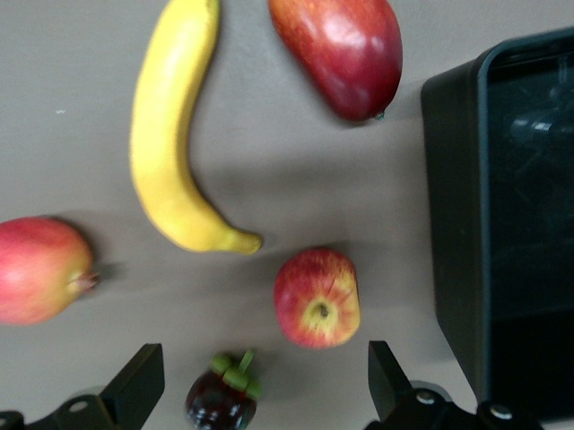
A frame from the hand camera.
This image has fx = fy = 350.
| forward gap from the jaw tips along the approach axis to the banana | 8 cm |
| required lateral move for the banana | Left |
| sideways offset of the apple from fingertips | 3 cm right |
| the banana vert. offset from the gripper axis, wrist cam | 11 cm up |
